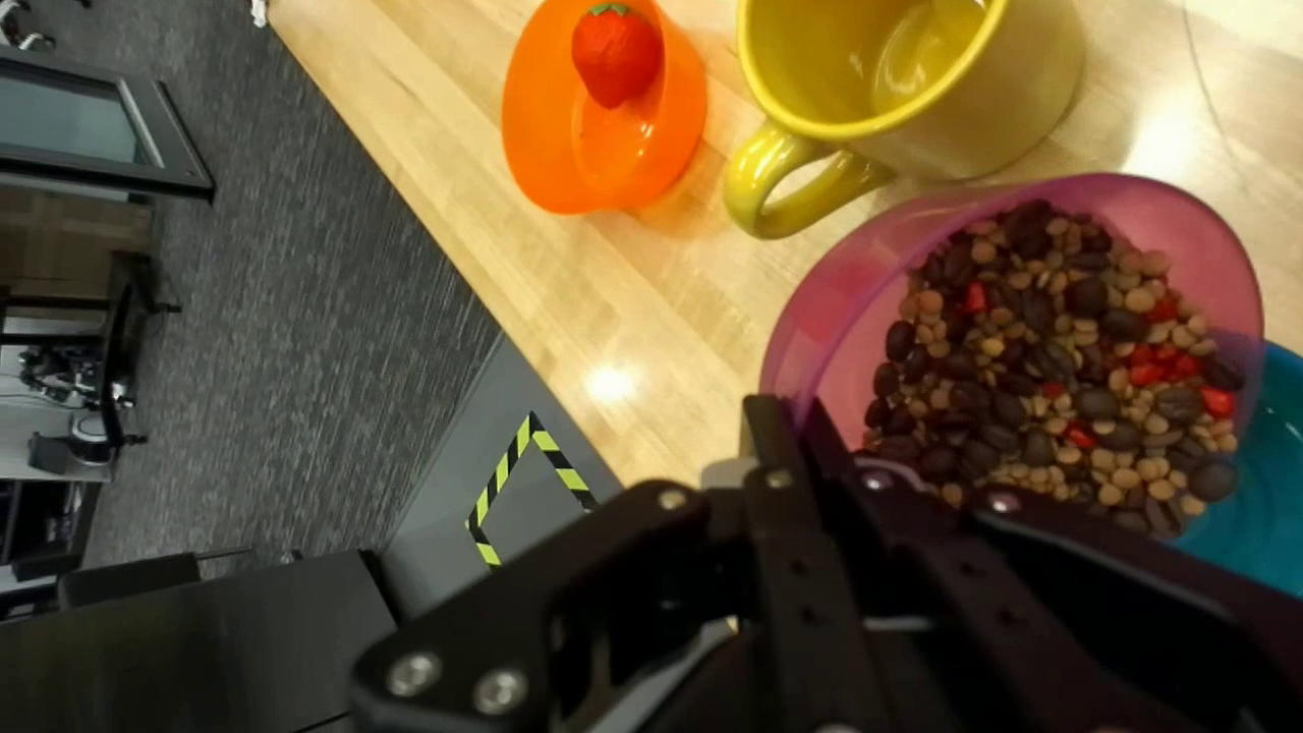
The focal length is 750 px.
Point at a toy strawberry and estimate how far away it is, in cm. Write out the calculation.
Position in the image: (616, 55)
Endpoints: (576, 69), (660, 33)
Size in the image = √((660 - 576)² + (69 - 33)²) = 91 px
Actual size ≈ 4.6 cm
Depth = focal length · actual size / size in the image = 750 · 4.6 / 91 = 37.9 cm
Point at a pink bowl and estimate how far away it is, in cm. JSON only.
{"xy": [1150, 218], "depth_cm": 17.3}
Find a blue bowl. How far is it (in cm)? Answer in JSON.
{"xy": [1272, 489], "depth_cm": 23.1}
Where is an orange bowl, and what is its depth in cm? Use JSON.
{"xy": [570, 133], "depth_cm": 43.5}
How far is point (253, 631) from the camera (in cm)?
212.7
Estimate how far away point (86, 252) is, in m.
3.72
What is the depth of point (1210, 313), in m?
0.18
